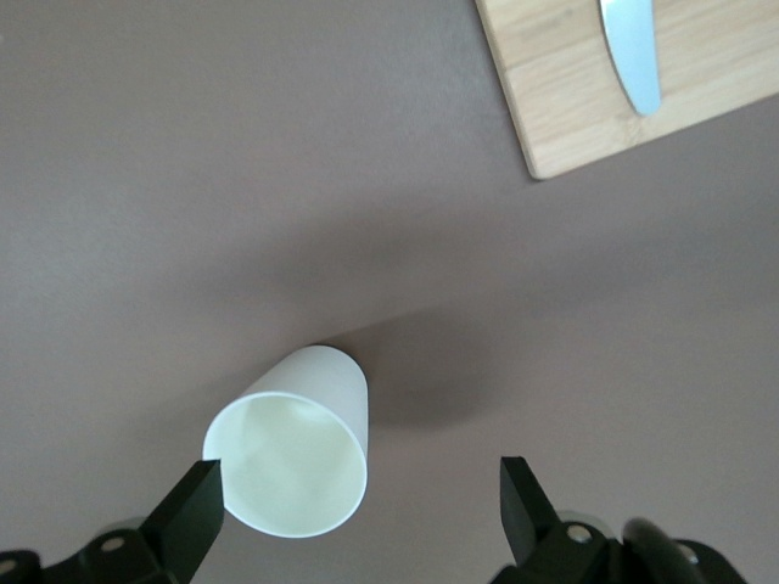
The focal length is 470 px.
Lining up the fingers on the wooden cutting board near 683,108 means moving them 150 millimetres right and 140 millimetres up.
